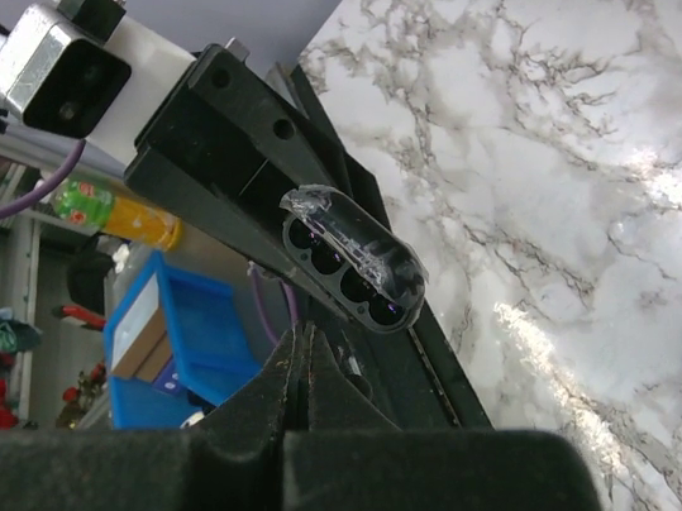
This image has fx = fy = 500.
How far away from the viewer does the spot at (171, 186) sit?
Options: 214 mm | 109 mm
214 mm

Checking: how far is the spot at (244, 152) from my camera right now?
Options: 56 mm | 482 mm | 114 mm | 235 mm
235 mm

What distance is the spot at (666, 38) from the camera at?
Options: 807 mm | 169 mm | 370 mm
370 mm

